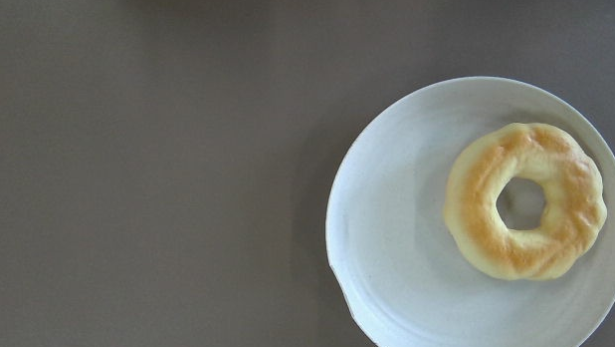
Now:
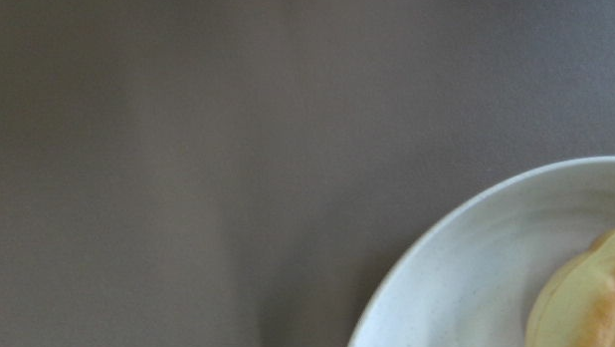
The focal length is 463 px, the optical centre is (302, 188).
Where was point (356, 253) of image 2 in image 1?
[362, 98]
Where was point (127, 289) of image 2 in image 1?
[245, 92]
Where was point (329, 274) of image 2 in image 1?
[346, 106]
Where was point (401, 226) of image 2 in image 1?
[389, 90]
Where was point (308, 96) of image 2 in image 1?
[353, 13]
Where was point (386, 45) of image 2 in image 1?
out of view
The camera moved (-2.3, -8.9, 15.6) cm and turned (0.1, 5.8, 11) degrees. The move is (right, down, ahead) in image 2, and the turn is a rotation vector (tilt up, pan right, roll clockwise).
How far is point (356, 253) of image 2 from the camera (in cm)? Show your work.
Same point in image 1: (362, 98)
Lens distortion: small
With the camera's turn undone = (362, 98) rotated by (-0.1, -5.8, -11) degrees = (297, 94)
Shift in y = 94 - 253 = -159 px
Pixels from centre = 94 - 188 = -94 px
Depth = (focal length * move down - pixels from centre * move ahead) / shift = (463 * (-8.9) - (-94) * 15.6) / (-159) = (-4120.7 - (-1466.4)) / (-159) = -2654.3 / (-159) = 16.7 cm
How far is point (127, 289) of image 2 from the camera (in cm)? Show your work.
Same point in image 1: (245, 92)
Lens distortion: small
With the camera's turn undone = (245, 92) rotated by (-0.1, -5.8, -11) degrees = (179, 108)
Shift in y = 108 - 289 = -181 px
Pixels from centre = 108 - 188 = -80 px
Depth = (focal length * move down - pixels from centre * move ahead) / shift = (463 * (-8.9) - (-80) * 15.6) / (-181) = (-4120.7 - (-1248)) / (-181) = -2872.7 / (-181) = 15.9 cm
